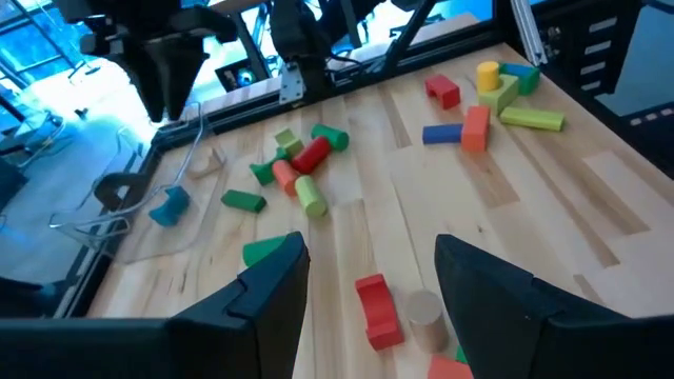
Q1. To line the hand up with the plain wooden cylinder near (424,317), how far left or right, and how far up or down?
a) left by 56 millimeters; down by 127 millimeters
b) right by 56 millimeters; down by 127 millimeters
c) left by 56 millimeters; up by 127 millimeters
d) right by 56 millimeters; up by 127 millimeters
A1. b) right by 56 millimeters; down by 127 millimeters

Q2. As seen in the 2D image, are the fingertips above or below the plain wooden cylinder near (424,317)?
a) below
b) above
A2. b) above

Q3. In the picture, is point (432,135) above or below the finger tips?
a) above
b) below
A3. a) above

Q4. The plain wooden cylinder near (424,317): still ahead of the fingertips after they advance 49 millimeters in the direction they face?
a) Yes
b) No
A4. a) Yes

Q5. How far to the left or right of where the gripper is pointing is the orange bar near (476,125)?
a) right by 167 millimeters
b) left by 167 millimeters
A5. a) right by 167 millimeters

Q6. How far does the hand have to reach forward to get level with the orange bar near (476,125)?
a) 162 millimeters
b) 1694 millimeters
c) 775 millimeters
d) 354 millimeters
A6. d) 354 millimeters

